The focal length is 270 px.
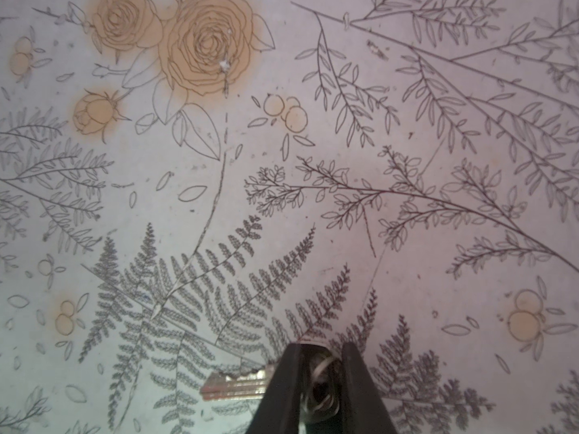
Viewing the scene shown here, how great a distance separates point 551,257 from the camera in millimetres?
82

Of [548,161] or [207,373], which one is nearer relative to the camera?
[548,161]

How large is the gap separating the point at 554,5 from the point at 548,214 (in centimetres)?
6.9

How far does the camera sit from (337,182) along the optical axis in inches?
3.93

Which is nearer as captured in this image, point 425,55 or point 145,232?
point 425,55

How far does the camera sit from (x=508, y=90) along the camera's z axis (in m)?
0.085

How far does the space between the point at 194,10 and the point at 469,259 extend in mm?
141

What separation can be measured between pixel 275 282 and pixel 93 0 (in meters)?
0.139

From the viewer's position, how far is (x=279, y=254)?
105 millimetres

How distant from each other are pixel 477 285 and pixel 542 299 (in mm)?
21

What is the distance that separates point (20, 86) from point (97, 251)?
0.080m

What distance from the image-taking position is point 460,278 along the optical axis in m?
0.090

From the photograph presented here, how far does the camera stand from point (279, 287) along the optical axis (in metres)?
0.105

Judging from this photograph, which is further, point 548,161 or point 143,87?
point 143,87

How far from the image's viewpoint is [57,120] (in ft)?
0.425

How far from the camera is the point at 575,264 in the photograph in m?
0.081

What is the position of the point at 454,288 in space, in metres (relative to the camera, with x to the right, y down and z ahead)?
(0.058, 0.024, 0.090)

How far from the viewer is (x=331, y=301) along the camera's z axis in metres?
0.101

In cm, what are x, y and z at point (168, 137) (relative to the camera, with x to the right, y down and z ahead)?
(-4.8, -3.1, 11.7)

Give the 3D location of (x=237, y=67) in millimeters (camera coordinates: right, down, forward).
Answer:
(-20, -56, 109)
